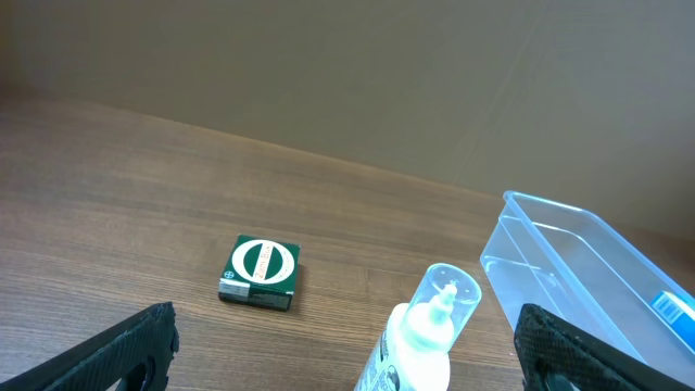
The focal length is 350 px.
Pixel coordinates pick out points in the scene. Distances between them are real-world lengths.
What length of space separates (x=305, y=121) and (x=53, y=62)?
1.281 ft

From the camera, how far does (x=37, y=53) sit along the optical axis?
52.5 centimetres

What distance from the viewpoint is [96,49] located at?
523 mm

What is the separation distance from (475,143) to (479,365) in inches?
15.77

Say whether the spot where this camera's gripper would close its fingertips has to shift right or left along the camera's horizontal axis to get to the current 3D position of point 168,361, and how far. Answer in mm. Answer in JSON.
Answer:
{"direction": "left", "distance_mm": 47}

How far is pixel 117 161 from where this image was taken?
441 mm

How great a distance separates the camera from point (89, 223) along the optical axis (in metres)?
0.338

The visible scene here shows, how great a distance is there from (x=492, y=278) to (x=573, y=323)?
0.138 meters

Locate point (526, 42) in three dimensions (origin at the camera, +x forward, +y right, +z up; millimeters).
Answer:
(529, 268, 233)

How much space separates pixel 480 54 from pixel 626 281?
36.2 cm

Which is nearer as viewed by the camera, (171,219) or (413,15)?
(171,219)

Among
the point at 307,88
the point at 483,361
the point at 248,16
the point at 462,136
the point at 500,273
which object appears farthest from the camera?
the point at 462,136

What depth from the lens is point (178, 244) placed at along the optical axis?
0.346 metres

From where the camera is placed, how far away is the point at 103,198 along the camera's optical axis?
0.375m

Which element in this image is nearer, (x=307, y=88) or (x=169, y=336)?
(x=169, y=336)

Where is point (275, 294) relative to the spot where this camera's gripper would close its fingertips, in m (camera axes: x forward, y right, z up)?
(0.205, -0.062, -0.050)

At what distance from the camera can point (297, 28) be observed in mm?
514

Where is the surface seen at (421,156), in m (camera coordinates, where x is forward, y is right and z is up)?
(0.627, 0.129, 0.070)

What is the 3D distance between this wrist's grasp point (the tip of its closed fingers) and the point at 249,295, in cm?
22.8

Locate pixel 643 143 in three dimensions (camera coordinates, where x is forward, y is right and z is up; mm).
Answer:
(620, 524, 94)

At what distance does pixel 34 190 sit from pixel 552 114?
71.6cm

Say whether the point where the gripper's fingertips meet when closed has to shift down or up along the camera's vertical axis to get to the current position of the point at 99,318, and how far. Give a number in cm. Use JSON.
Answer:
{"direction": "down", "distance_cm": 5.7}

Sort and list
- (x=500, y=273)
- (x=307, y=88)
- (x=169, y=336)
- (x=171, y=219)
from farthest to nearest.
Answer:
(x=307, y=88) > (x=500, y=273) > (x=171, y=219) > (x=169, y=336)

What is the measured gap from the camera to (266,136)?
0.601 m

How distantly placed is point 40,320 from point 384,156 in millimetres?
498

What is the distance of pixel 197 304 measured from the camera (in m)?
0.292

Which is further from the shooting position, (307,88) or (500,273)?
(307,88)
